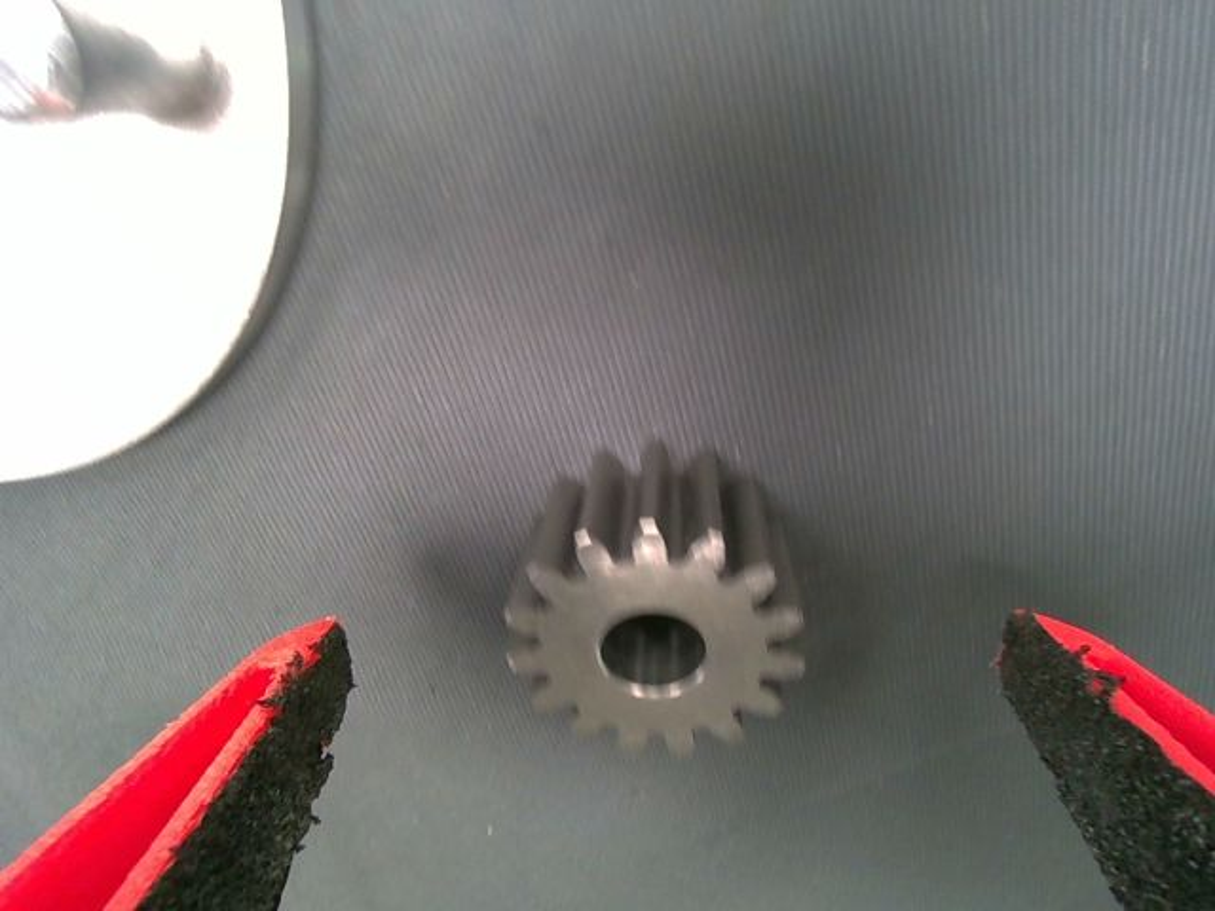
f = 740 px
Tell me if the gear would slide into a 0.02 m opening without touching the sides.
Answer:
nope
